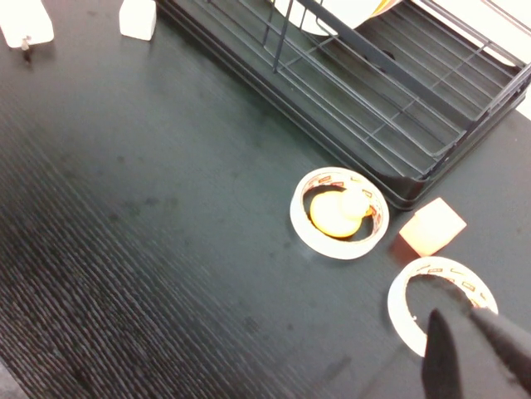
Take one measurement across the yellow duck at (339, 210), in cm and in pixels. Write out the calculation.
True span ≈ 4.5 cm
Edges: (337, 191), (343, 237)
Span in the image = √((343 − 337)² + (237 − 191)²) = 46 px
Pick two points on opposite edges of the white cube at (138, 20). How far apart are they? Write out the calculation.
True span ≈ 3.9 cm
Edges: (119, 20), (155, 20)
Span in the image = 155 − 119 = 36 px
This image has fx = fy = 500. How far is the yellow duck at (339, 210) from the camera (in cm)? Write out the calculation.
Depth = focal length × true span / span in the image = 500 × 4.5 / 46 = 48.9 cm
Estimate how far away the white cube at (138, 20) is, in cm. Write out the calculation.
Depth = focal length × true span / span in the image = 500 × 3.9 / 36 = 54.2 cm
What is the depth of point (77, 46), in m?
0.55
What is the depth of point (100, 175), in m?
0.47
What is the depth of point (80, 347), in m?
0.39
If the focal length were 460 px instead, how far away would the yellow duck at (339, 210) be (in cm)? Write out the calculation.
Depth = focal length × true span / span in the image = 460 × 4.5 / 46 = 45.0 cm
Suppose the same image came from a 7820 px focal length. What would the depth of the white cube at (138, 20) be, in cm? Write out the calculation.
Depth = focal length × true span / span in the image = 7820 × 3.9 / 36 = 847.2 cm
